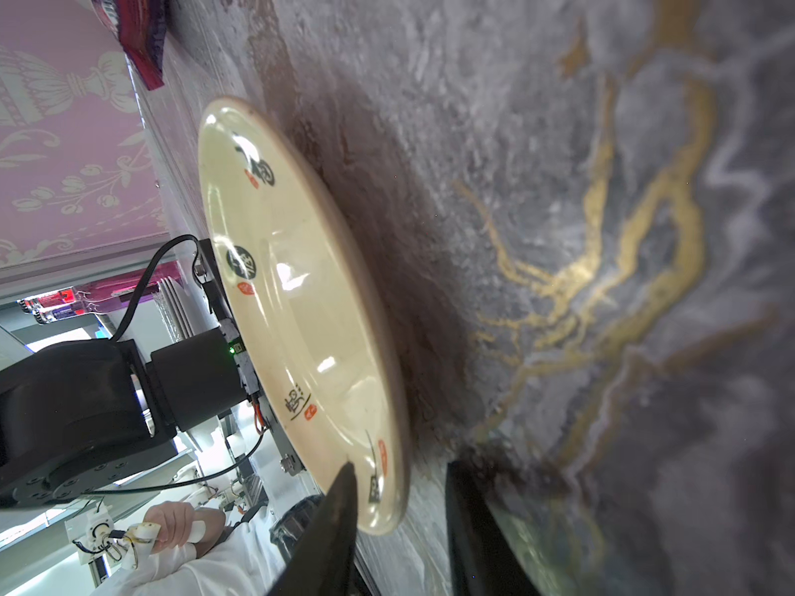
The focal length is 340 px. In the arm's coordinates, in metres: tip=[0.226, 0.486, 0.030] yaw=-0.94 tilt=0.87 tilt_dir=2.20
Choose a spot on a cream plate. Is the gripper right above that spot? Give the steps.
Cream plate: at (296, 280)
Spot straight below the gripper: (433, 451)
Offset right in the picture ≈ -0.079 m
Offset up in the picture ≈ 0.028 m
Picture right, in the arm's axes = (cos(yaw), sin(yaw)) = (cos(-0.94), sin(-0.94)) = (0.590, -0.808)
Picture up, in the arm's axes = (-sin(yaw), cos(yaw)) = (0.808, 0.590)
Move = offset right × picture right + offset up × picture up = -0.079 × (0.590, -0.808) + 0.028 × (0.808, 0.590) = (-0.024, 0.080) m
New position = tip + move = (0.226, 0.486) + (-0.024, 0.080) = (0.202, 0.566) m
Length of the move = √((-0.024)² + 0.080²) = 0.084 m
Lined up (within 0.02 m)? 0.084 ≥ 0.02, so no
